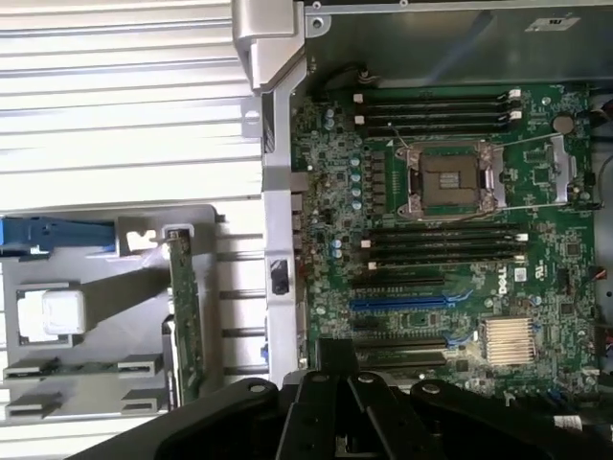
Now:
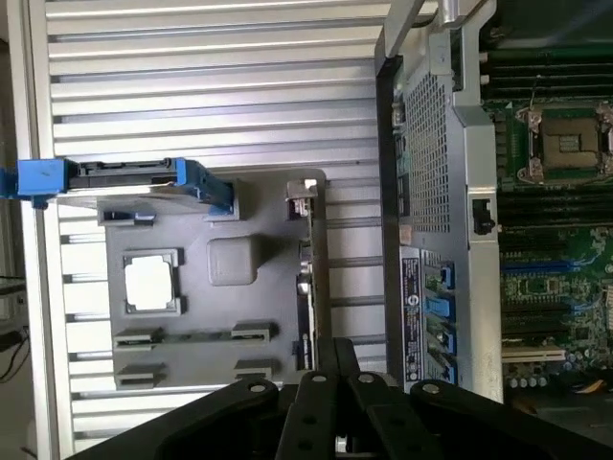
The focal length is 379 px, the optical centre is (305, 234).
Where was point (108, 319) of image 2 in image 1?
[6, 350]
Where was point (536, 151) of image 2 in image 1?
[416, 188]
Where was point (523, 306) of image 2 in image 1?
[404, 339]
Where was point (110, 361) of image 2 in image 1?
[7, 391]
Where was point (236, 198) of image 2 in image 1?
[117, 236]
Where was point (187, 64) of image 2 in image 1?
[83, 102]
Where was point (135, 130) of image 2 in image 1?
[34, 166]
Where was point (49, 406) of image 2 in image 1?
out of view
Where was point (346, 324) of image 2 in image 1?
[236, 354]
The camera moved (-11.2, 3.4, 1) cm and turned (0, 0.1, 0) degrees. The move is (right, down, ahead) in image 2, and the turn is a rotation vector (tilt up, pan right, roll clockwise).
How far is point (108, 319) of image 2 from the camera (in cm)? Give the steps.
Same point in image 1: (6, 350)
Lens distortion: small
Without the rotation = (6, 350) rotated by (0, -0.1, 0) degrees = (5, 350)
Shift in x = 5 - 108 = -103 px
Pixels from centre = 5 - 305 = -300 px
Depth = (focal length · move right - pixels from centre · move ahead) / shift = (379 · (-11.2) - (-300) · 1) / (-103) = (-4244.8 - (-300)) / (-103) = -3944.8 / (-103) = 38.3 cm
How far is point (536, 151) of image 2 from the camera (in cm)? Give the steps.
Same point in image 1: (416, 188)
Lens distortion: small
Without the rotation = (416, 188) rotated by (0, -0.1, 0) degrees = (415, 188)
Shift in x = 415 - 536 = -121 px
Pixels from centre = 415 - 305 = 110 px
Depth = (focal length · move right - pixels from centre · move ahead) / shift = (379 · (-11.2) - 110 · 1) / (-121) = (-4244.8 - 110) / (-121) = -4354.8 / (-121) = 36.0 cm
